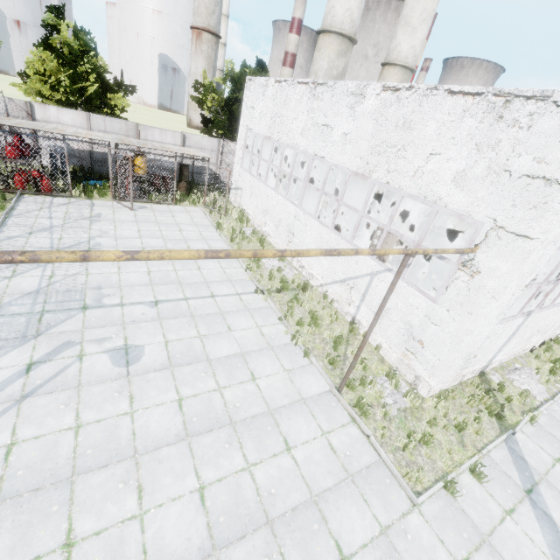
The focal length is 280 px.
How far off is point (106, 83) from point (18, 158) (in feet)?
26.9

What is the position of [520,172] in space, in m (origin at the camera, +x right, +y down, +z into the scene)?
(5.38, -2.40, 6.28)

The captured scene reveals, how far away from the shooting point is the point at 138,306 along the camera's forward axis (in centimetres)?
916

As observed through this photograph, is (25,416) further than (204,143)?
No

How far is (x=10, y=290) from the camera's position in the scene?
27.7 feet

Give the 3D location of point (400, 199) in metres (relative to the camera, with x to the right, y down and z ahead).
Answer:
(3.84, -2.59, 8.95)

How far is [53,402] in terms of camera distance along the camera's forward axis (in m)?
6.02

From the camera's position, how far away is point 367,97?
385 inches

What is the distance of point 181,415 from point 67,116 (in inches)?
813

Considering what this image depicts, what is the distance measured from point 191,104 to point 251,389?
67321 mm

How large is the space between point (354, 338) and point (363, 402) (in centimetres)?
279

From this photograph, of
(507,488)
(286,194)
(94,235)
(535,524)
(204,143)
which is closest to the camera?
(535,524)

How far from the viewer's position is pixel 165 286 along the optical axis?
1041 cm

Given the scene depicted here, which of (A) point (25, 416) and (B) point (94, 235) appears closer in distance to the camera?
(A) point (25, 416)

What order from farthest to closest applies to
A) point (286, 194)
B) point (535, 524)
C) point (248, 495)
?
1. point (286, 194)
2. point (535, 524)
3. point (248, 495)

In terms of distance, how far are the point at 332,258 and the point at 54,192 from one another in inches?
608

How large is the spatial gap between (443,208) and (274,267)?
7.01 meters

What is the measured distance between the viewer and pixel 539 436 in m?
8.34

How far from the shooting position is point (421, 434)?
7176 millimetres

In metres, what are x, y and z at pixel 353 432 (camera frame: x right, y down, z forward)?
(1.86, 3.84, 7.04)

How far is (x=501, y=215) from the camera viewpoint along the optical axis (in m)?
6.62

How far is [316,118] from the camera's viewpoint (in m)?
12.2
